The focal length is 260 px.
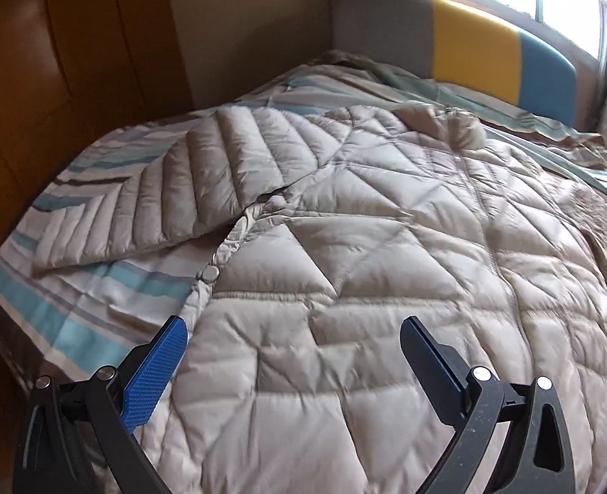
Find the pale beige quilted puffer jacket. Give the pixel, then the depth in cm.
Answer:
(379, 260), 19.9 cm

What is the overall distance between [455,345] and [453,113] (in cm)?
37.7

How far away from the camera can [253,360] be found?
6.13 inches

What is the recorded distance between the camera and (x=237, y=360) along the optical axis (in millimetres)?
156

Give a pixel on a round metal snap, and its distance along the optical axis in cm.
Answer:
[210, 274], 20.7 cm

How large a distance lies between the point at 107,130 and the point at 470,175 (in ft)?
4.679

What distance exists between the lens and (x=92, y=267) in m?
0.262

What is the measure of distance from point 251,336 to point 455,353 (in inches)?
5.05

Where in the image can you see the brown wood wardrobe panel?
[41, 91]

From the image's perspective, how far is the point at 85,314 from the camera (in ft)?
0.705

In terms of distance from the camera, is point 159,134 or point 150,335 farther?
point 159,134

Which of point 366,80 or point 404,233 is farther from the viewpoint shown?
point 366,80

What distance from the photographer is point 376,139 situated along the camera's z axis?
34.1 centimetres

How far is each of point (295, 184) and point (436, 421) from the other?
0.247 m

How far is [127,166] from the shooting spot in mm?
418

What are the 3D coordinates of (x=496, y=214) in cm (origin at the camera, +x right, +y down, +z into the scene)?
(23.1, -3.9, 25.0)

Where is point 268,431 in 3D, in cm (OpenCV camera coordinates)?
(-1.9, 10.7, 12.3)

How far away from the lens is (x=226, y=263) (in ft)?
0.689

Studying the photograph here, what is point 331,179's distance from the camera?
0.274 meters

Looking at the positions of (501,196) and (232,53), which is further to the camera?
(232,53)
